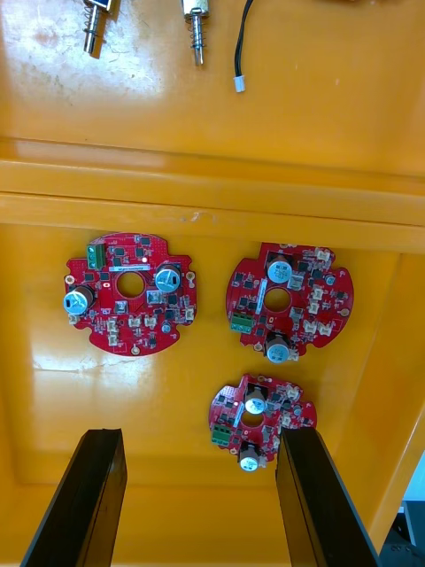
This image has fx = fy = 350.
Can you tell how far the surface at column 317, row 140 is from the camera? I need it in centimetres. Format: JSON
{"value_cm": 22.0}
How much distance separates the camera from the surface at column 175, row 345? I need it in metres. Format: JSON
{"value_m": 0.273}
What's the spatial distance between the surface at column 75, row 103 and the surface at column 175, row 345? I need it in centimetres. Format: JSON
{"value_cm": 18.0}
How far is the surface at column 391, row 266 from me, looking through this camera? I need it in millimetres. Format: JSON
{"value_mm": 256}
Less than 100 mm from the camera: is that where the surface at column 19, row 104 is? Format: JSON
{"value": false}
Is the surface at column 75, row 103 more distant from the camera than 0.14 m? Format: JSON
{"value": true}
